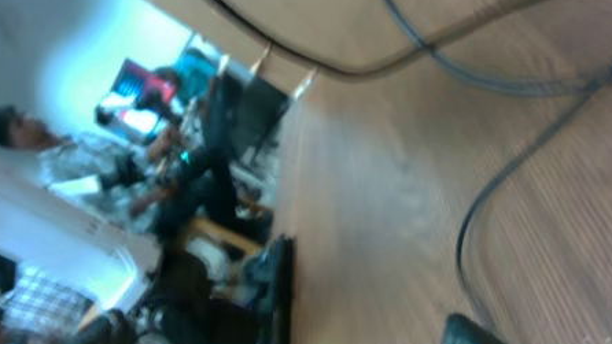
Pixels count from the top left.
i need the depth for the point at (518, 229) -> Looks like 0.295 m.
Where along the depth axis is the point at (89, 55), counting from the camera? -> The depth is 3.599 m.
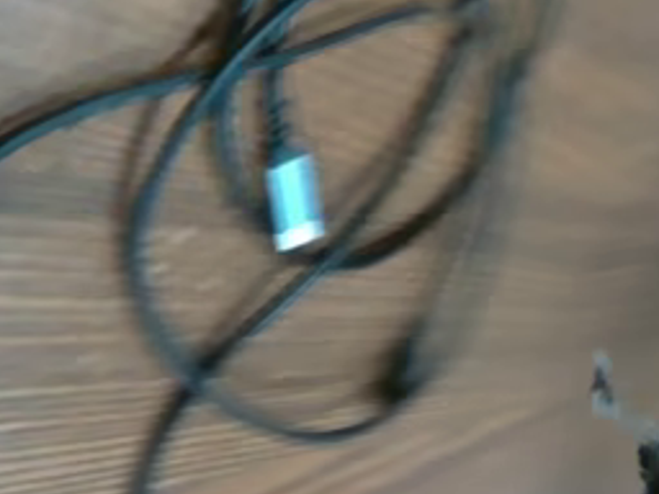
i need the depth for the point at (42, 57) -> Looks like 0.162 m.
Where along the depth axis is the point at (590, 384), counting from the camera? -> The depth is 0.468 m.
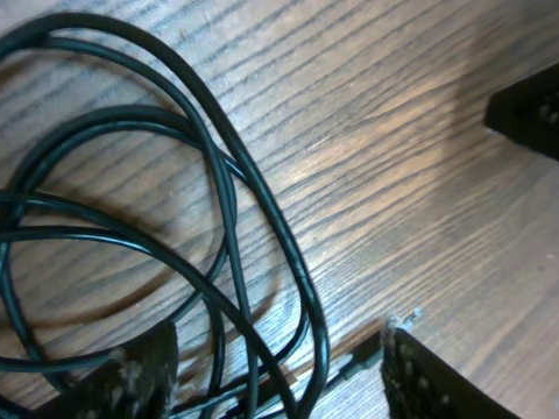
i need the depth for the point at (481, 85) -> Looks like 0.196 m.
Where along the depth axis is the point at (176, 48), counting from the camera? -> The depth is 0.144 m.
